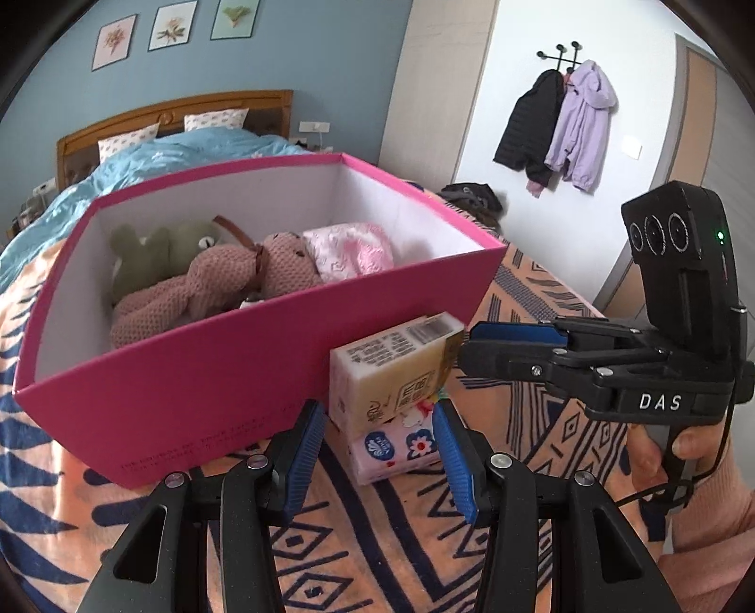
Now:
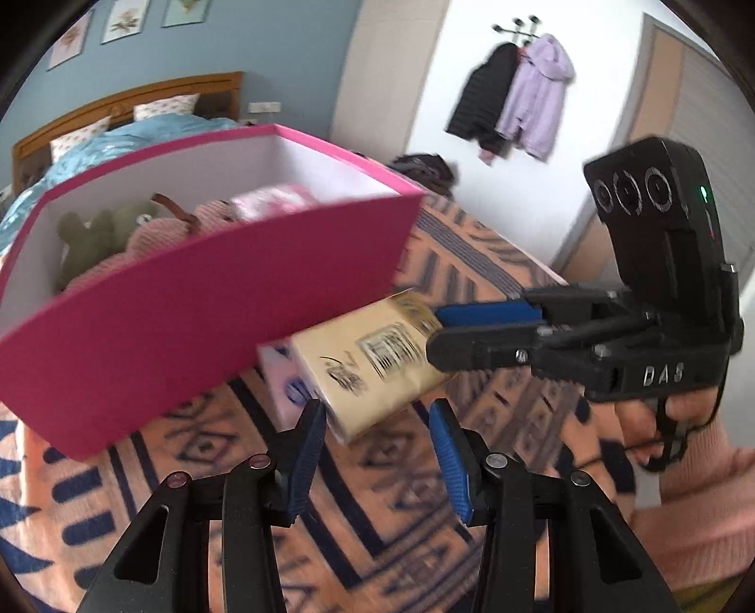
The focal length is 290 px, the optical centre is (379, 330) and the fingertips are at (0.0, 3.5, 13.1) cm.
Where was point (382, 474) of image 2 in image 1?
[447, 523]
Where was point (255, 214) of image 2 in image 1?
[330, 252]
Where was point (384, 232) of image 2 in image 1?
[469, 289]
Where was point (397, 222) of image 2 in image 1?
[479, 277]
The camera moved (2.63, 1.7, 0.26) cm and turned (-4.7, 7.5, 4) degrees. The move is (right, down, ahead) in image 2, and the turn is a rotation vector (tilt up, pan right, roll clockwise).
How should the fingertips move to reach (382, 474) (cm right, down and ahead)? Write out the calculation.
Match in image 1: (447, 523)
Lens distortion: too large to triangulate
Estimated depth ≈ 14.8 cm
Right of the camera ≈ 0.2 cm
Down from the camera ≈ 8.1 cm
From the fingertips = (right, down, depth) - fingertips = (0.2, 8.1, 14.8) - (0.0, 3.5, 13.1) = (0.2, 4.6, 1.7) cm
Between the fingers? no
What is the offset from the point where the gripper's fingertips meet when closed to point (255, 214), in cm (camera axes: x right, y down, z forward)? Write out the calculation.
Match in image 1: (330, 252)
Lens distortion: too large to triangulate
Estimated depth ≈ 19.8 cm
Right of the camera ≈ -9.6 cm
Down from the camera ≈ -9.0 cm
From the fingertips = (right, down, depth) - fingertips = (-9.6, -9.0, 19.8) - (0.0, 3.5, 13.1) = (-9.6, -12.5, 6.7) cm
Between the fingers? no
